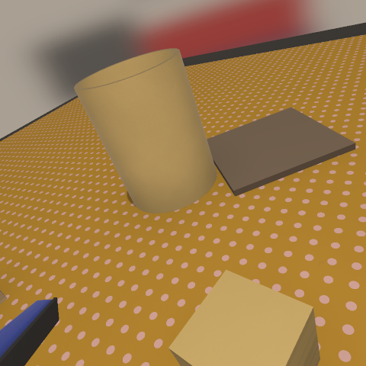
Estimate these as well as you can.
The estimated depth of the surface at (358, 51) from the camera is 0.373m.
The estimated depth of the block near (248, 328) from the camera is 0.095m.
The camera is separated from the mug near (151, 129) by 0.186m.
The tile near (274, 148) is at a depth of 0.235m.
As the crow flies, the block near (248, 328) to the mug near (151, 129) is 0.127m.
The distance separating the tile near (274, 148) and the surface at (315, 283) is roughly 0.124m.
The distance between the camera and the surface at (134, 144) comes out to 0.191m.
